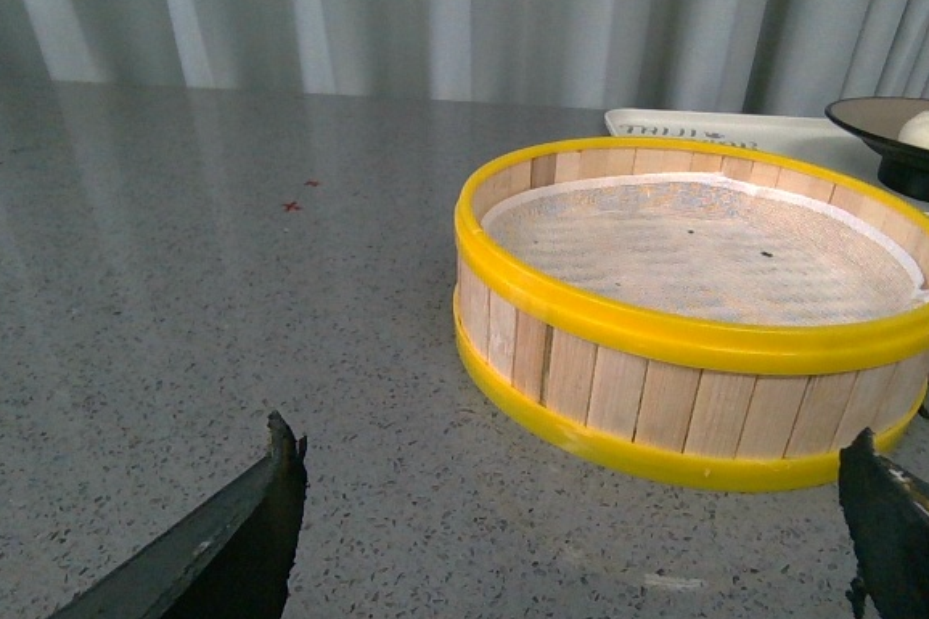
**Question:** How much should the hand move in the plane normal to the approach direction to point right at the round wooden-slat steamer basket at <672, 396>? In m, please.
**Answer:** 0.046 m right and 0.056 m down

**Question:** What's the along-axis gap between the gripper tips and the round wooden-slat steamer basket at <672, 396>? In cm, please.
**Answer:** ~9.7 cm

